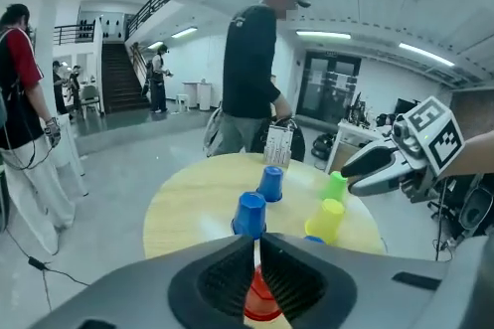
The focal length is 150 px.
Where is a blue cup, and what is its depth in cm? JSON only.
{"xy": [268, 189], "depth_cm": 37.0}
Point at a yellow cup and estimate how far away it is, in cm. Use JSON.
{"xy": [324, 224], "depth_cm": 26.5}
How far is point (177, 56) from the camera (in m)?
3.93
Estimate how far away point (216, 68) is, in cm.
346.6
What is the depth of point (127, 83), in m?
3.17
